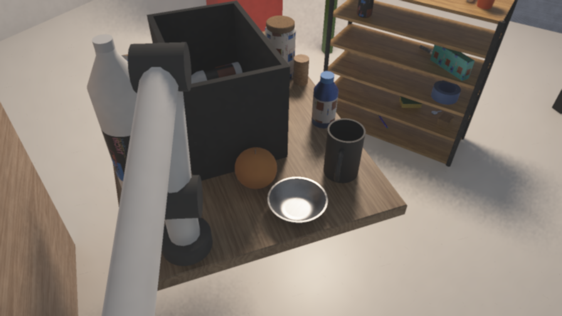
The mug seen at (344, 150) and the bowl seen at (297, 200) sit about 0.130 meters from each other.
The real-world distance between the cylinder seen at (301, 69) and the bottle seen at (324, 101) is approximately 0.178 meters.
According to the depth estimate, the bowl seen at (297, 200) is 0.836 meters from the camera.
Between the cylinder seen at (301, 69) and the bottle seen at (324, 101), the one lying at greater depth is the cylinder.
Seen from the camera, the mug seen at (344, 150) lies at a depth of 0.812 meters.
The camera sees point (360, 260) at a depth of 1.621 meters.
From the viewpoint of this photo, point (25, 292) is 1.041 meters away.
